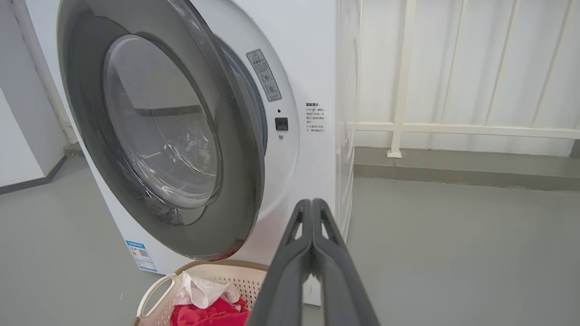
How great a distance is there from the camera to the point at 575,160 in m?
1.02

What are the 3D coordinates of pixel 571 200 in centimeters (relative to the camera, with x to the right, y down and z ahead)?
(108.3, 14.4, 86.1)

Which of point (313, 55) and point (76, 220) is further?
point (76, 220)

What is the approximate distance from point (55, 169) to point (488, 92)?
2.25 metres

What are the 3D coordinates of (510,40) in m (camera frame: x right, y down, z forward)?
(0.858, -0.480, 0.904)

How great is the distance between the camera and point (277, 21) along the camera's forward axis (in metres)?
0.35

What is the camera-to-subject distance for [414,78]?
108.7 centimetres

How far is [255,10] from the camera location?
1.149 ft

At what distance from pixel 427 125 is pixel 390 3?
53.4 centimetres

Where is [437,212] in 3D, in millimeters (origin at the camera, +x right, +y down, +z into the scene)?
(543, 185, 890)

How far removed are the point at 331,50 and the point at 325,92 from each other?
5.8 centimetres

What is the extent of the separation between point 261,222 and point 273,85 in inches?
10.55

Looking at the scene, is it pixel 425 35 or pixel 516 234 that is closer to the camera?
pixel 516 234

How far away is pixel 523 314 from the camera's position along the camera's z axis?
51.1 centimetres

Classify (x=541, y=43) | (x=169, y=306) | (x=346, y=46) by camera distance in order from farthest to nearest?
(x=541, y=43)
(x=169, y=306)
(x=346, y=46)

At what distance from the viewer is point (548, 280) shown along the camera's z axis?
577 millimetres

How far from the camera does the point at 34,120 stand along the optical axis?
4.173 ft

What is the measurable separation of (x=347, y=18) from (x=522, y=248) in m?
0.82

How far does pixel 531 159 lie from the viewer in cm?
106.2

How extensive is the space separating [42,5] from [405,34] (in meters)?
1.07

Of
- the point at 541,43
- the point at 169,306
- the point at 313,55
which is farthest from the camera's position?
the point at 541,43

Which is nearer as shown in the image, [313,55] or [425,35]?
[313,55]

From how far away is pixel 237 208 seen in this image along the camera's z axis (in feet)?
1.13
